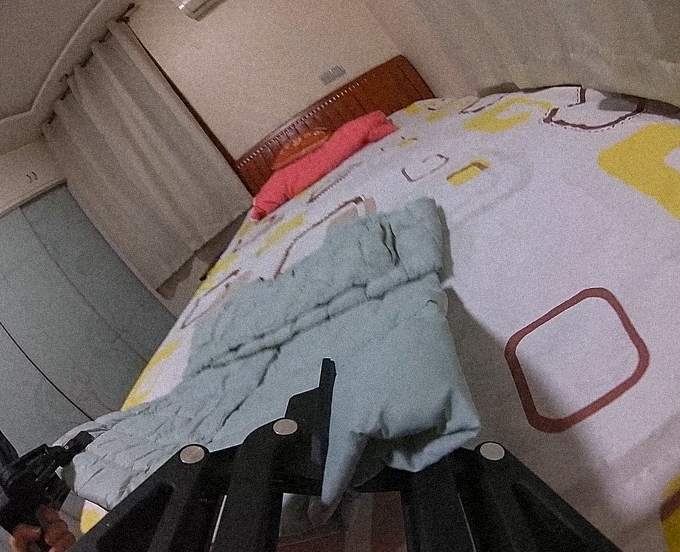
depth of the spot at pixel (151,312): 2.4 m.
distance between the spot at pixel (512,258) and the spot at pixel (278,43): 2.1 m.
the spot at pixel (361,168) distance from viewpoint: 1.1 m.
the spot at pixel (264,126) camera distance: 1.9 m.
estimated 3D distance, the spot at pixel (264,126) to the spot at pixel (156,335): 2.0 m.
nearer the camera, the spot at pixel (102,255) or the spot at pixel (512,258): The spot at pixel (512,258).
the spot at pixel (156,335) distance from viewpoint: 2.3 m.
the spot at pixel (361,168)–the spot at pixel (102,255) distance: 2.5 m.
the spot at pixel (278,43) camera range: 1.6 m.
